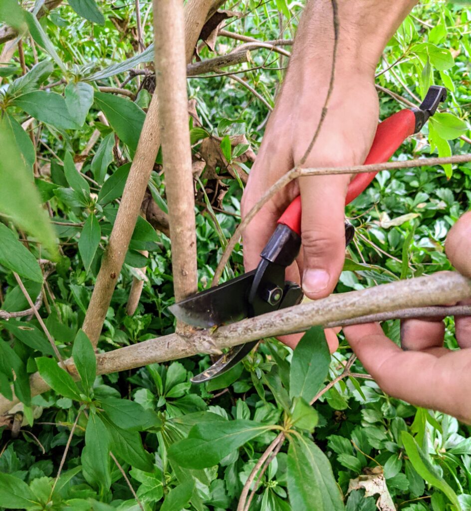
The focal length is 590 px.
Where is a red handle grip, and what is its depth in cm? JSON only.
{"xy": [376, 154], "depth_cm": 35.7}
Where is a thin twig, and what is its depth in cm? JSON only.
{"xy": [65, 452], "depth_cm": 30.6}
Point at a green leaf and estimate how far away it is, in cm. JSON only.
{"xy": [213, 442], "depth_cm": 26.5}
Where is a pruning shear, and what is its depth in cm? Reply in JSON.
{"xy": [287, 249], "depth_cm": 33.2}
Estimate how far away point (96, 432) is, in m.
0.303
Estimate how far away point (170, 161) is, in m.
0.242
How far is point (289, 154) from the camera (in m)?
0.341
